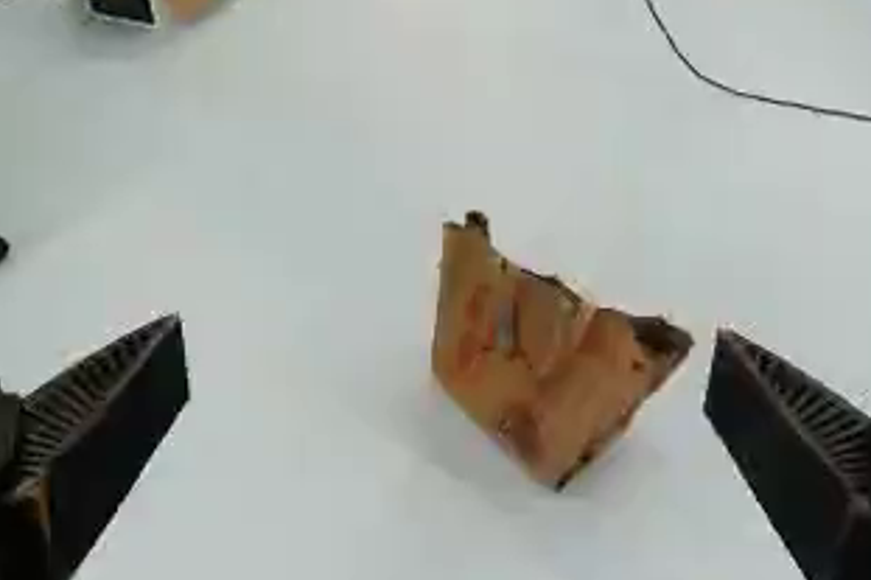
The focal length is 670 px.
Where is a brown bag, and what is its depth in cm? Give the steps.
Pixel: (553, 368)
Edge pixels: (438, 306), (630, 416)
Apparent size = sqrt((630 - 438)^2 + (416 - 306)^2) = 221 px
Real size ≈ 31.6 cm
Depth = focal length * real size / apparent size = 670 * 31.6 / 221 = 95.8 cm
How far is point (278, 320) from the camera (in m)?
1.212
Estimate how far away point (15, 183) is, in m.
1.476
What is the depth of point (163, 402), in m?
0.174
